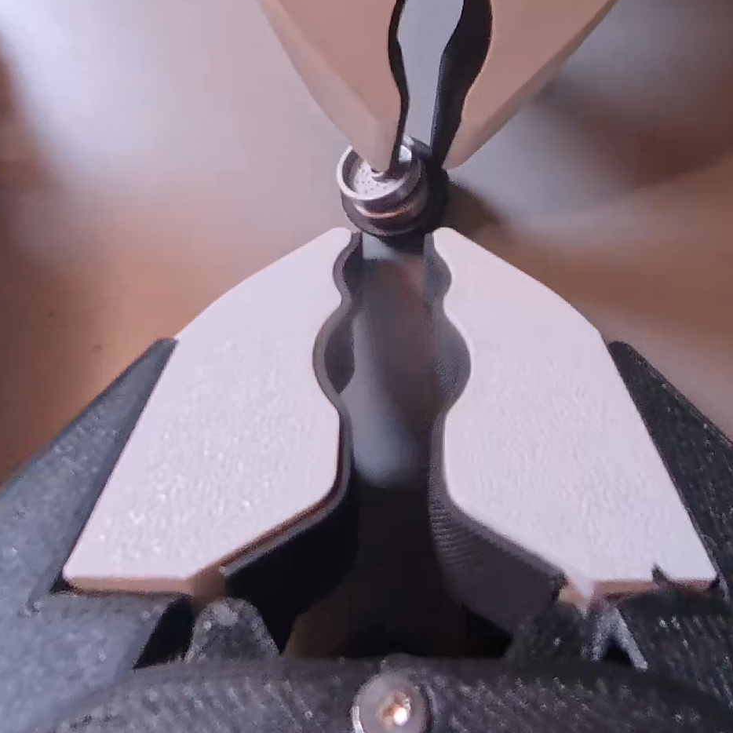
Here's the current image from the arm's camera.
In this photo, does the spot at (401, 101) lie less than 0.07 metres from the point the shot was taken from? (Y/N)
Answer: N
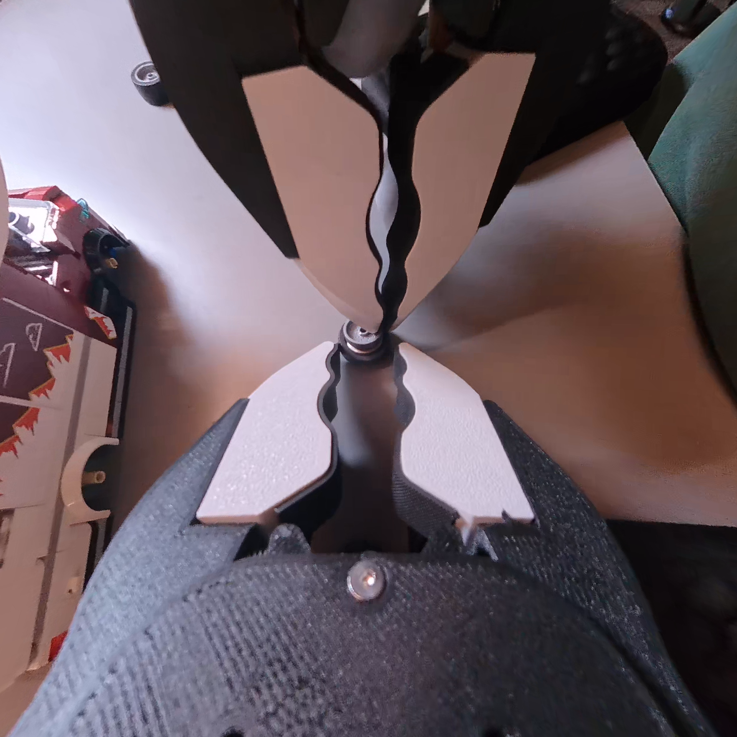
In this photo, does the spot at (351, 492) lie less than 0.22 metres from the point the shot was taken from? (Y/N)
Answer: Y
